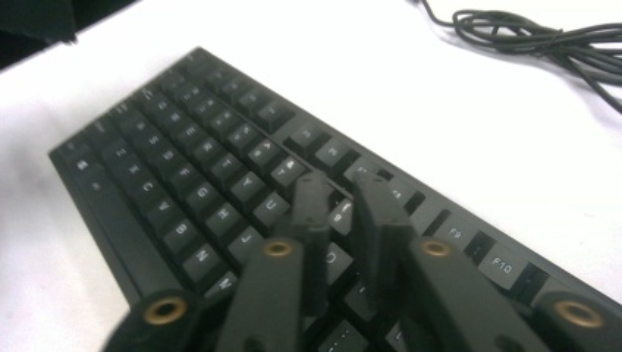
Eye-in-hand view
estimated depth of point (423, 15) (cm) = 24.8
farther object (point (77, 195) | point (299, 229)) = point (77, 195)
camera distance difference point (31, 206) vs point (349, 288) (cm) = 8.2
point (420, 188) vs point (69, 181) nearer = point (420, 188)
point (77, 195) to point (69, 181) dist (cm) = 1.5
